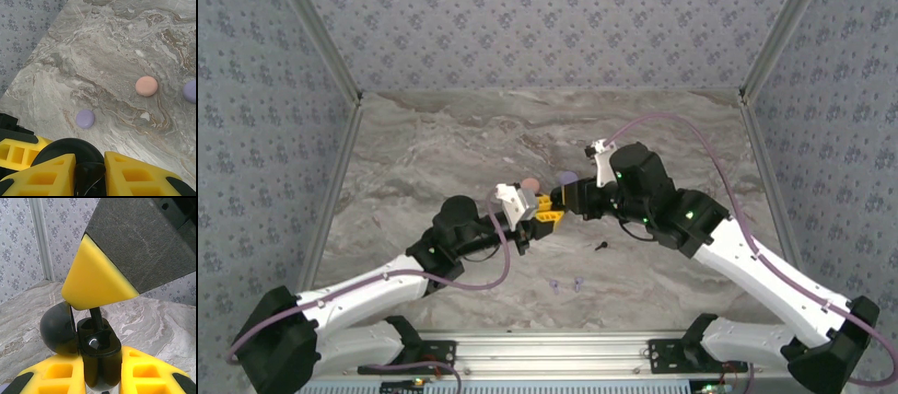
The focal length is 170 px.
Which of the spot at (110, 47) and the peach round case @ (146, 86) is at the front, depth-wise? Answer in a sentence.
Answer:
The peach round case @ (146, 86) is nearer.
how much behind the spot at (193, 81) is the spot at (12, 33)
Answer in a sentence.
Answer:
I'd say 11.5 inches.
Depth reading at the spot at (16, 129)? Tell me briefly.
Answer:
About 6.7 inches.
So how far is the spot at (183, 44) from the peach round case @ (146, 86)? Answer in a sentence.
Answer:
They're about 5.8 inches apart.
